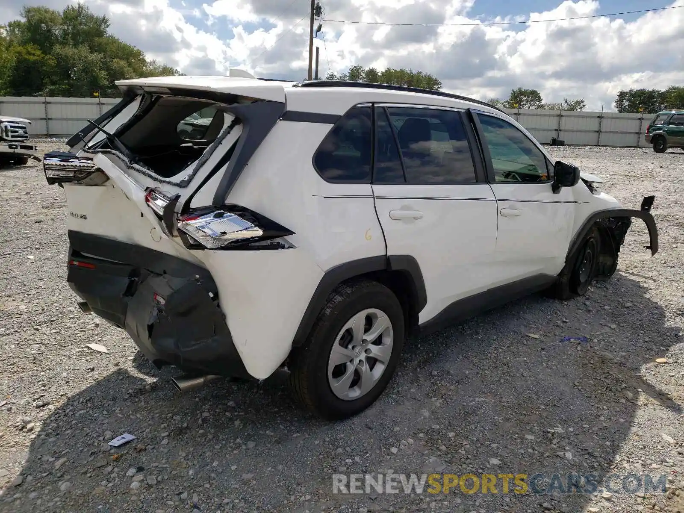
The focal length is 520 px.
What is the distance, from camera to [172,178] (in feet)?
8.72

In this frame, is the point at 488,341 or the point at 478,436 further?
the point at 488,341

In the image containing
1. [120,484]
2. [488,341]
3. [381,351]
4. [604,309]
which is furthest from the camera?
[604,309]

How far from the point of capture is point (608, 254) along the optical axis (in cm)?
562

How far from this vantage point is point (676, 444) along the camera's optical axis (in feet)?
9.74

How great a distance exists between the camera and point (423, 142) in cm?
340

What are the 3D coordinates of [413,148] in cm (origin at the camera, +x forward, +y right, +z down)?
(331, 46, -69)

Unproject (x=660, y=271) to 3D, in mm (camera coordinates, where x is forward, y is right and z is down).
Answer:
(6109, 3754, 179)

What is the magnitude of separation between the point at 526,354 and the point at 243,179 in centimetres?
271

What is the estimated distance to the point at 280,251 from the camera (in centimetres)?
247

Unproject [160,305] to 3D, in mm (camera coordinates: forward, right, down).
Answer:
(2600, -909, 248)

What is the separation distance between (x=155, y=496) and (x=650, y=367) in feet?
11.5

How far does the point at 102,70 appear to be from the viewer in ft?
153

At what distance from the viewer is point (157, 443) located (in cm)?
290

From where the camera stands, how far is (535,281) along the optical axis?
4496 mm

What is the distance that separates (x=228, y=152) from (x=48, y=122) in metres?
28.5

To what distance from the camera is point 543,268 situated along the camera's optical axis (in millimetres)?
4566

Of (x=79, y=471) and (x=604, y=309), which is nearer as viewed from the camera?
(x=79, y=471)

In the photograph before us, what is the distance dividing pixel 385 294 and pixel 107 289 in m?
1.61

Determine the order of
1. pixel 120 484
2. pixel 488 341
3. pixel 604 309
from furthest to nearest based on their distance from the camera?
pixel 604 309 → pixel 488 341 → pixel 120 484

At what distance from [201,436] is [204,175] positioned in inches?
59.1

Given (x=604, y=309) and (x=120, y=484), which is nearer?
(x=120, y=484)

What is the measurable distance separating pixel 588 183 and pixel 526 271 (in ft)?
5.27
